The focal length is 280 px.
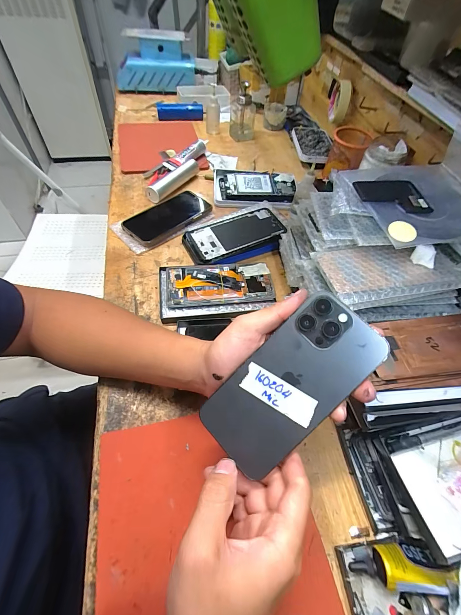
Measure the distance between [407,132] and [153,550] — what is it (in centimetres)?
71.0

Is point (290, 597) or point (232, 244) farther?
point (232, 244)

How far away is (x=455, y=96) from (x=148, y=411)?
1.794 ft

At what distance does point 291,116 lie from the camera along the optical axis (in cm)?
80.2

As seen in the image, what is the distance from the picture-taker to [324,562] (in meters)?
0.258

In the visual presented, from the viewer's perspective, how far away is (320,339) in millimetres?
234

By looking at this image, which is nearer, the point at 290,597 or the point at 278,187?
the point at 290,597

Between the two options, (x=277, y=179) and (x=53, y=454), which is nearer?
(x=53, y=454)

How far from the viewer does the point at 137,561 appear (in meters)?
0.246

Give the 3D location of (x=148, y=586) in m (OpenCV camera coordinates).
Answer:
(-0.070, 0.240, 0.238)

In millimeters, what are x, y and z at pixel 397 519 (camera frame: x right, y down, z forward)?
(163, 207, 270)

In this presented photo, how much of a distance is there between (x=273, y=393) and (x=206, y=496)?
0.090m

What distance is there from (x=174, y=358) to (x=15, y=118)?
5.789 feet

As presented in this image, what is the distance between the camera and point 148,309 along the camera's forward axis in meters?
0.411

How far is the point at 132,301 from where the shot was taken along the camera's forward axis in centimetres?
41.7

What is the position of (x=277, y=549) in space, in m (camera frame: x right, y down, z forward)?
(0.030, 0.155, 0.177)

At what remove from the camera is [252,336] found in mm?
247

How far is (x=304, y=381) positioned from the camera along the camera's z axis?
23.1 centimetres

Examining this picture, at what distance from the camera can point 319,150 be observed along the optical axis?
0.682 meters

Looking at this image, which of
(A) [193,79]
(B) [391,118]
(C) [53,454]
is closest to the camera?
(C) [53,454]

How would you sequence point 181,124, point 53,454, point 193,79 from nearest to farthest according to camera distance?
1. point 53,454
2. point 181,124
3. point 193,79

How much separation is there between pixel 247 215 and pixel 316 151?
33.3 cm

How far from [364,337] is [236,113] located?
2.360 ft
